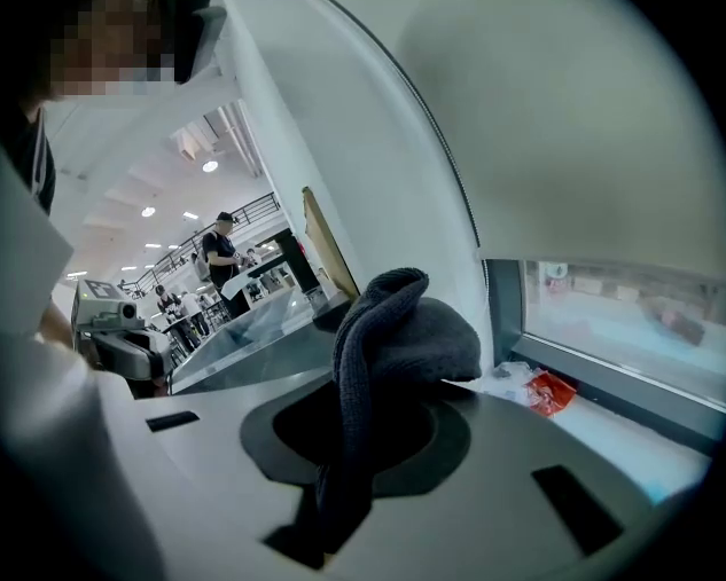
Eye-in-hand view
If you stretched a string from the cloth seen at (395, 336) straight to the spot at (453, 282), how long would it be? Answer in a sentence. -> The 3D distance between the cloth seen at (395, 336) and the spot at (453, 282) comes to 27.2 cm.
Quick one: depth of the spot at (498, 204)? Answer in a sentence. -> Relative to the camera, the spot at (498, 204) sits at a depth of 20.5 cm.
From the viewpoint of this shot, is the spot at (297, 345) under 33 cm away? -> Yes
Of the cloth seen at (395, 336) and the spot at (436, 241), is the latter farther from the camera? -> Yes
